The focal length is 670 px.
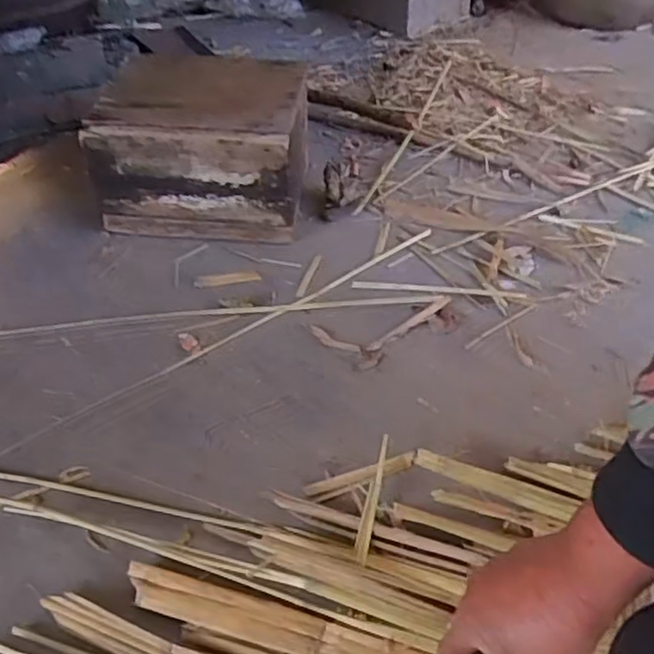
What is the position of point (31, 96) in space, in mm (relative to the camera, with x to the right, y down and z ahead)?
(-443, -345, 1008)

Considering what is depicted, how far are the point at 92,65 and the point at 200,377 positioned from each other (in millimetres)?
625

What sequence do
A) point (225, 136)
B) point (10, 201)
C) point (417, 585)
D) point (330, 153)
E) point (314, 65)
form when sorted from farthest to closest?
point (314, 65) > point (330, 153) > point (10, 201) > point (225, 136) > point (417, 585)

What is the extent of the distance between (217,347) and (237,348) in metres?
0.021

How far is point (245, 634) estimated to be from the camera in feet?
1.623

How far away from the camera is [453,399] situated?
2.218ft

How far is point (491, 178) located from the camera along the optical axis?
984 millimetres

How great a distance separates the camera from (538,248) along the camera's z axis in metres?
0.858

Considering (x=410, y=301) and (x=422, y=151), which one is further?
(x=422, y=151)

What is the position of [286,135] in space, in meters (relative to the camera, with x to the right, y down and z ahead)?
(-0.046, -0.219, 0.770)

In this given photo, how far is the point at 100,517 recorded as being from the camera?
0.570 meters

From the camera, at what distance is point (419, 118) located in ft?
3.516

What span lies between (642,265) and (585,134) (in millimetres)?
343

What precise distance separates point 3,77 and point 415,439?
804 mm

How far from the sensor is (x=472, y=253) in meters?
0.847

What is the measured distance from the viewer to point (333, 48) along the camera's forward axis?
1.315 metres

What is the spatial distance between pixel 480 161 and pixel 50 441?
2.349ft

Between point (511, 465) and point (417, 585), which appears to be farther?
point (511, 465)

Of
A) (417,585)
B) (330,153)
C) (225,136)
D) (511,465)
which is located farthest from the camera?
(330,153)

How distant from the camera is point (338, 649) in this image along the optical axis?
19.20 inches

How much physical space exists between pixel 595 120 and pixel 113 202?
79.1 centimetres

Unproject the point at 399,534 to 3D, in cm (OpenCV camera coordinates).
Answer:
(6.0, 17.0, 55.1)

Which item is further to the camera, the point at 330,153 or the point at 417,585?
the point at 330,153
